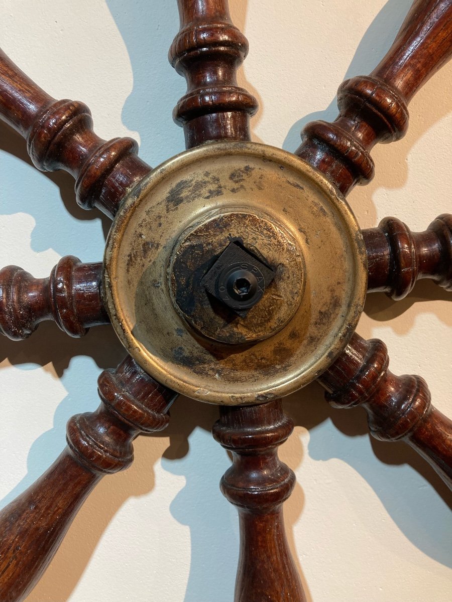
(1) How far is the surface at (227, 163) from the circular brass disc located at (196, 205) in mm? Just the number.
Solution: 34
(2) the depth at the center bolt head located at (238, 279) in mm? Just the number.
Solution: 428
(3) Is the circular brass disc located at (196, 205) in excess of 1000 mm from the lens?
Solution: No
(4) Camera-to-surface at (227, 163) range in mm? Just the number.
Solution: 480
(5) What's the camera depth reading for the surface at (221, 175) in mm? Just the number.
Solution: 481
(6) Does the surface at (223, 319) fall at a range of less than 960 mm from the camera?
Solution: Yes
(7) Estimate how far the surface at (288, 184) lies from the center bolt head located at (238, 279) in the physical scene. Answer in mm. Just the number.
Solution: 88
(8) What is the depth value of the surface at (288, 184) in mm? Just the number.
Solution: 482
